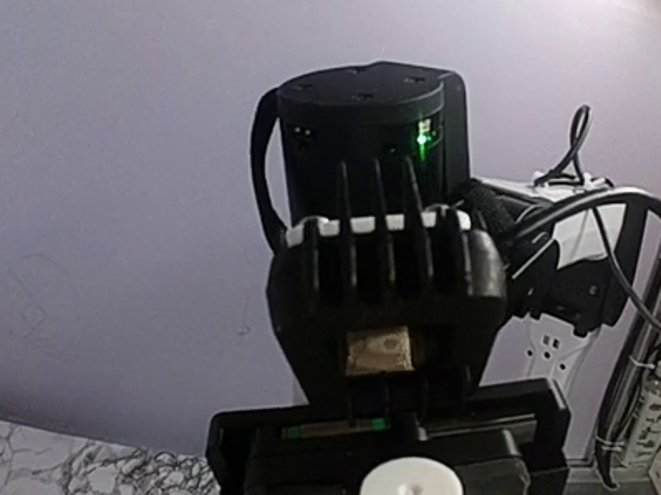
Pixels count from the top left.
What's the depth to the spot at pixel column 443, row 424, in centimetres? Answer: around 14 cm
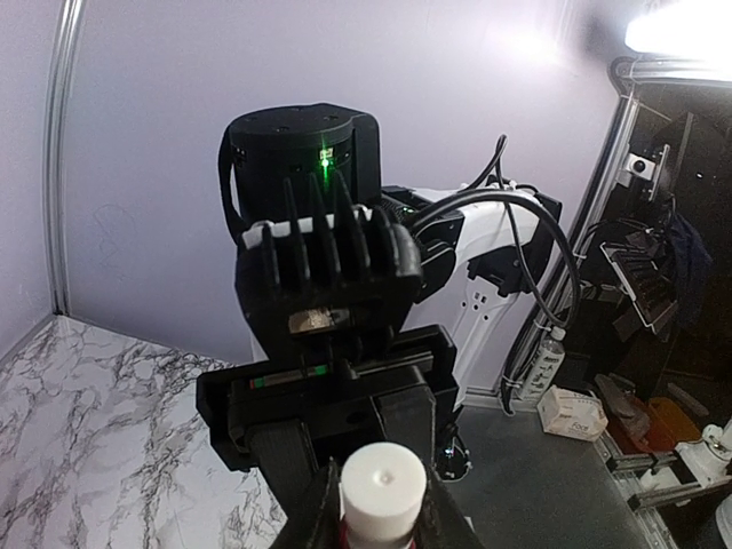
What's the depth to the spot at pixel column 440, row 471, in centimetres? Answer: around 59 cm
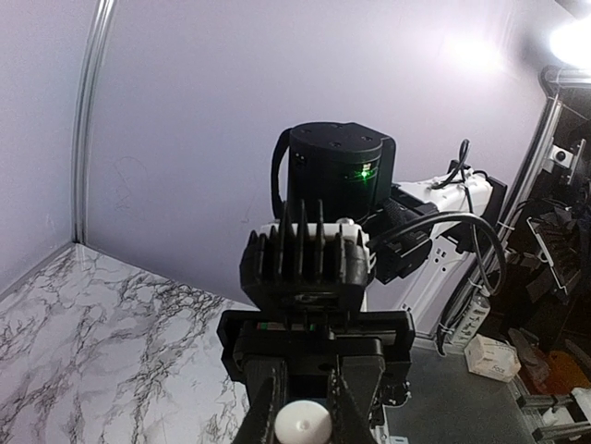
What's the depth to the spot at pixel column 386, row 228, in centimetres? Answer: around 22 cm
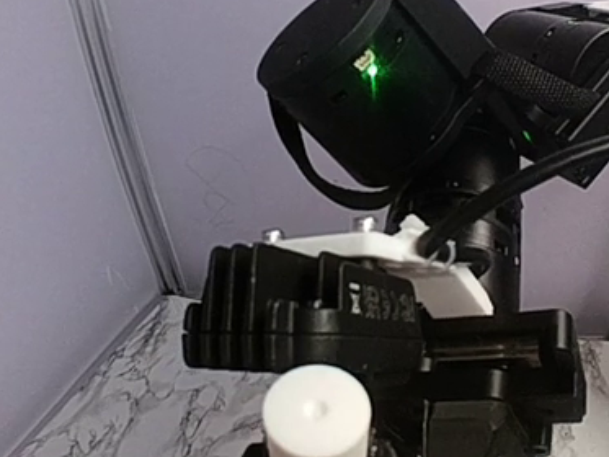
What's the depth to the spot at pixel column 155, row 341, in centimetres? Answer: around 81 cm
